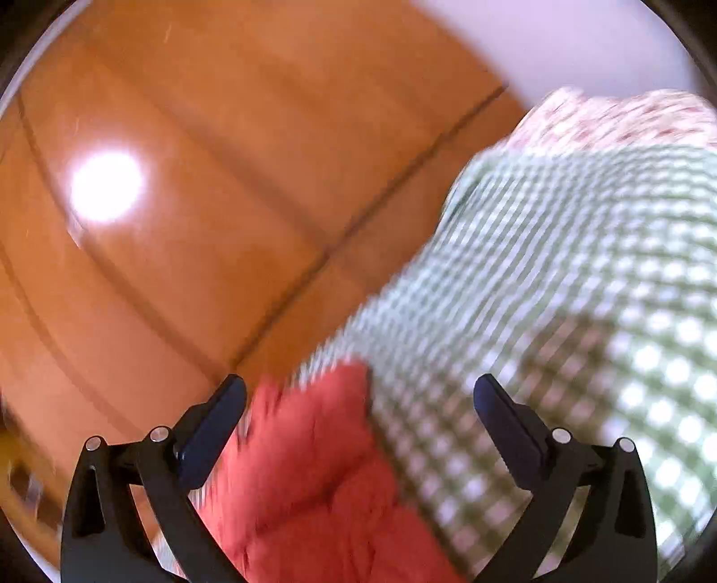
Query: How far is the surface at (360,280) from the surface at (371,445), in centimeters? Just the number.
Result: 37.1
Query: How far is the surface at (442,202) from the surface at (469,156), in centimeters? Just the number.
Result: 15.6
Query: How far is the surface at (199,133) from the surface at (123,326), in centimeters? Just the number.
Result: 48.7
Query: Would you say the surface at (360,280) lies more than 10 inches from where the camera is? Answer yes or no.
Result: Yes
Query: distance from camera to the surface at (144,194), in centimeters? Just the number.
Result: 47.1
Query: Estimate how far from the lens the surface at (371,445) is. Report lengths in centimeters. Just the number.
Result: 23.2
